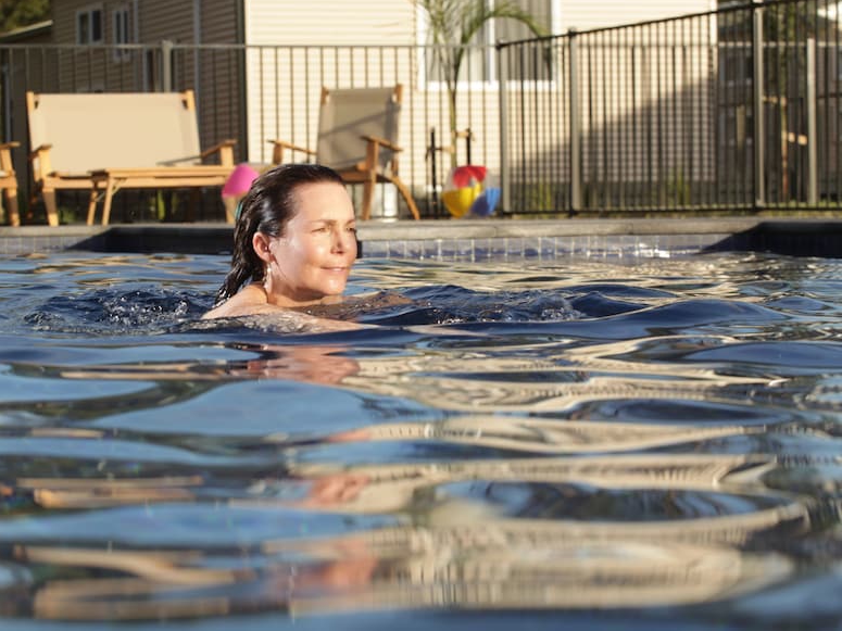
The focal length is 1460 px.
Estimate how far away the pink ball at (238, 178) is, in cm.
1065.6
